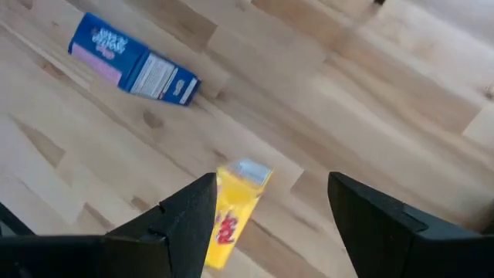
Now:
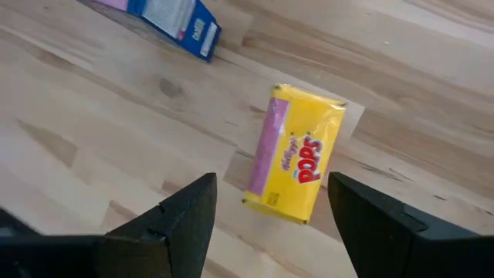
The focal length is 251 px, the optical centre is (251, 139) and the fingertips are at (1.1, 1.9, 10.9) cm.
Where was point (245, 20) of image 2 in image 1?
[223, 77]
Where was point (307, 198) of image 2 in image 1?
[222, 255]
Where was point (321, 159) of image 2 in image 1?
[236, 230]
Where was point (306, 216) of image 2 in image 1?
[220, 266]
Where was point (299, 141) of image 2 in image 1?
[223, 215]
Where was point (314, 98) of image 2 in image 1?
[240, 184]
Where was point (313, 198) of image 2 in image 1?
[227, 254]
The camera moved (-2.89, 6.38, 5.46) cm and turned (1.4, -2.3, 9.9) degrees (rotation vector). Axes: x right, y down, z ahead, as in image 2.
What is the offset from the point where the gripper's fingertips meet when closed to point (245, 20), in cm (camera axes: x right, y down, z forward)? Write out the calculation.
Same point in image 1: (223, 77)
Lens distortion: small
Corrected for the turn = (223, 77) rotated by (-1.4, 2.3, -9.9) degrees = (224, 89)
Parallax in y = 89 - 20 = 69 px
Pixels from centre = 89 - 139 = -50 px
Depth = (focal length * move down - pixels from centre * move ahead) / parallax = (251 * 6.38 - (-50) * 5.46) / 69 = (1601.38 - (-273)) / 69 = 1874.38 / 69 = 27.2 cm
Right of the camera = (x - centre x) * depth / focal length = (245 - 251) * 27.2 / 251 = -0.7 cm
Down from the camera = (y - centre y) * depth / focal length = (20 - 139) * 27.2 / 251 = -12.9 cm
From the fingertips = (right, down, depth) - fingertips = (-0.7, -12.9, 27.2) - (1.1, 1.9, 10.9) = (-1.8, -14.8, 16.3) cm
Is that point where the fingertips would close? no
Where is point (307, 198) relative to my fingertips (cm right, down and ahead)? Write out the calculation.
Same point in image 1: (222, 255)
Lens distortion: small
Corrected for the turn = (222, 255) rotated by (-1.4, 2.3, -9.9) degrees = (253, 265)
Parallax in y = 265 - 198 = 67 px
Pixels from centre = 265 - 139 = 126 px
Depth = (focal length * move down - pixels from centre * move ahead) / parallax = (251 * 6.38 - 126 * 5.46) / 67 = (1601.38 - 687.96) / 67 = 913.42 / 67 = 13.6 cm
Right of the camera = (x - centre x) * depth / focal length = (307 - 251) * 13.6 / 251 = 3.0 cm
Down from the camera = (y - centre y) * depth / focal length = (198 - 139) * 13.6 / 251 = 3.2 cm
From the fingertips = (right, down, depth) - fingertips = (3.0, 3.2, 13.6) - (1.1, 1.9, 10.9) = (1.9, 1.3, 2.7) cm
Is that point where the fingertips would close? no
